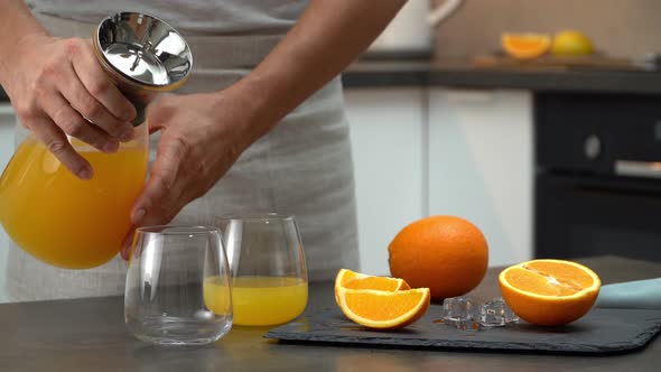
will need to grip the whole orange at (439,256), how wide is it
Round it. 0.1m
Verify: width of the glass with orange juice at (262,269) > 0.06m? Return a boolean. true
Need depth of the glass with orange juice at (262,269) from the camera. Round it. 1.6m
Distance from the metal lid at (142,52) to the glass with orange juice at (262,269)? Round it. 0.2m
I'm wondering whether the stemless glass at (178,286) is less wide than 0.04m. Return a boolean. false
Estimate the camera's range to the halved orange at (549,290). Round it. 1.5m
